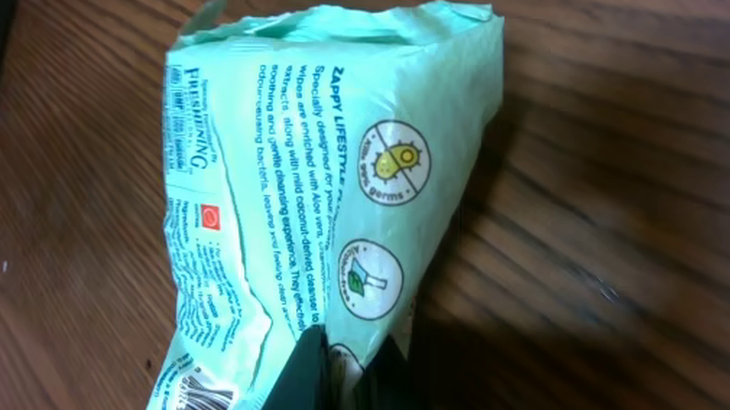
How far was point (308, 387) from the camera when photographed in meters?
0.070

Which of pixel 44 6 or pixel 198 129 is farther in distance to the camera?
pixel 44 6

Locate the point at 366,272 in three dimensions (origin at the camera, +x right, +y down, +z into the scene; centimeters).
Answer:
(0.0, 1.0, 7.4)

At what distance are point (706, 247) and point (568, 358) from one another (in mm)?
30

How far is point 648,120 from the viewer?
0.081 metres

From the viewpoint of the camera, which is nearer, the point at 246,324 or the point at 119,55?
the point at 246,324

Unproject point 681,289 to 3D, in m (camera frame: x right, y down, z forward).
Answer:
(0.053, 0.014, 0.079)

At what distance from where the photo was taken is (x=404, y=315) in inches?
3.25

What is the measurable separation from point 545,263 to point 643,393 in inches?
1.05

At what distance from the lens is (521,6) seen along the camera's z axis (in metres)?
0.093

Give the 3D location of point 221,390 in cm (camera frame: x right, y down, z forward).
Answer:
(-3.3, 4.2, 10.8)

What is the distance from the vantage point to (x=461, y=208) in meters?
0.100

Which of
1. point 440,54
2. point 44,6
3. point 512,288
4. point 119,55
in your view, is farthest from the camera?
point 44,6

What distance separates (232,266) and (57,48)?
0.171 m

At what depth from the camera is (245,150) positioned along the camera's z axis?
89 millimetres

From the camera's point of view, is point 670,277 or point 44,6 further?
point 44,6

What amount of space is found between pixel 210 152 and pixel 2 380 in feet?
0.697

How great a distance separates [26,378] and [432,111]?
231mm

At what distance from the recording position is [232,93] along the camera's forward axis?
3.43 inches

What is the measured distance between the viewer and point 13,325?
0.715ft

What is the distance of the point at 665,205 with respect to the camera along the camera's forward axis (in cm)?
8.0

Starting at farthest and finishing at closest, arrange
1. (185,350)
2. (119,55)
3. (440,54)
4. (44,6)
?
(44,6), (119,55), (185,350), (440,54)
